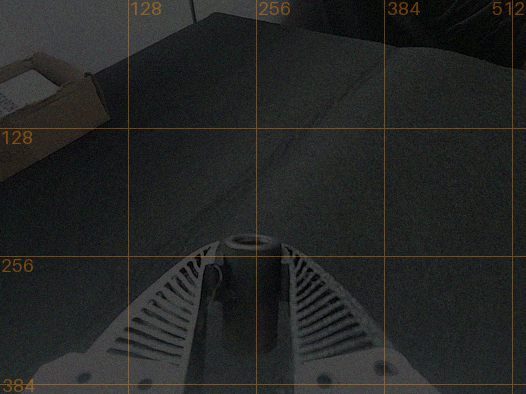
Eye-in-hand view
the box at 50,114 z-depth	0.362 metres
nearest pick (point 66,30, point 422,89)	point 422,89
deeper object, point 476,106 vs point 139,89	point 139,89
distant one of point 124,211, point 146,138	point 146,138
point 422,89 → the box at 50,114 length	0.361 metres
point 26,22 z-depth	0.412 metres
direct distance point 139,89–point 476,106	0.361 metres
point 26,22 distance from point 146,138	0.201 metres
